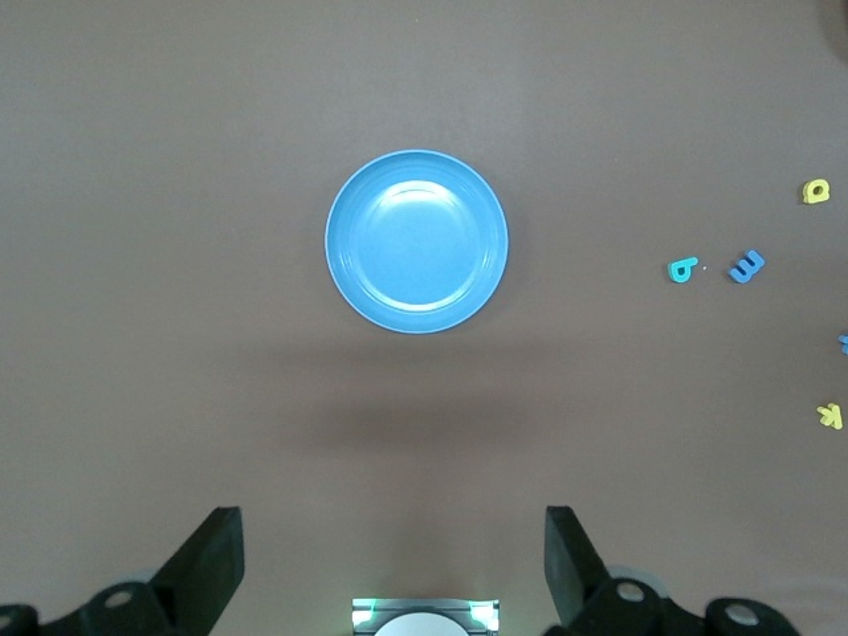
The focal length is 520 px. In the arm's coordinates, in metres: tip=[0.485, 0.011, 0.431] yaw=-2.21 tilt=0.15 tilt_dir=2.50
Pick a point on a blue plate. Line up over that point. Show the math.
Blue plate: pixel (416, 244)
Where the gripper would land: (418, 289)
Offset right in the image ≈ -0.001 m
Offset up in the image ≈ 0.050 m
Image right, in the arm's axes = (cos(yaw), sin(yaw)) = (cos(-2.21), sin(-2.21)) = (-0.597, -0.803)
Image up, in the arm's axes = (-sin(yaw), cos(yaw)) = (0.803, -0.597)
Move = offset right × image right + offset up × image up = -0.001 × (-0.597, -0.803) + 0.050 × (0.803, -0.597) = (0.041, -0.029) m
Goal = tip + move = (0.485, 0.011) + (0.041, -0.029) = (0.526, -0.018) m
Length of the move = √(0.041² + (-0.029)²) = 0.050 m
Lined up to begin with (within 0.02 m)? 0.050 ≥ 0.02, so no
